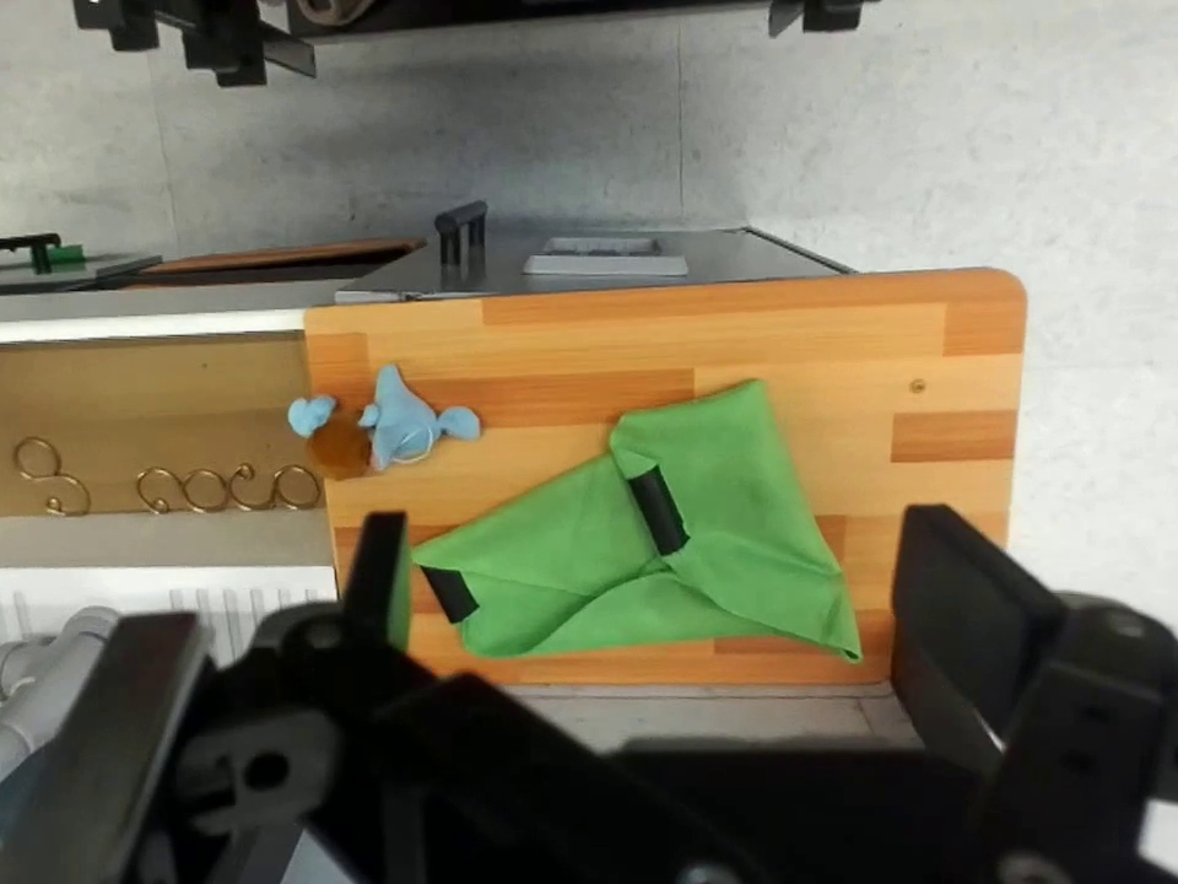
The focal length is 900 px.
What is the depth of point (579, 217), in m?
1.11
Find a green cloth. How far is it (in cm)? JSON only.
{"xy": [742, 479], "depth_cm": 51.2}
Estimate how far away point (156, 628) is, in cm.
11.1
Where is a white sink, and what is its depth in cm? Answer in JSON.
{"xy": [93, 546], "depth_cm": 65.0}
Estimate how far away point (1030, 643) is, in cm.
12.4
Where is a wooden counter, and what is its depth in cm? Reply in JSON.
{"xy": [868, 325], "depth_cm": 50.2}
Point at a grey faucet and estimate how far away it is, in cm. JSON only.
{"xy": [21, 725], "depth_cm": 44.1}
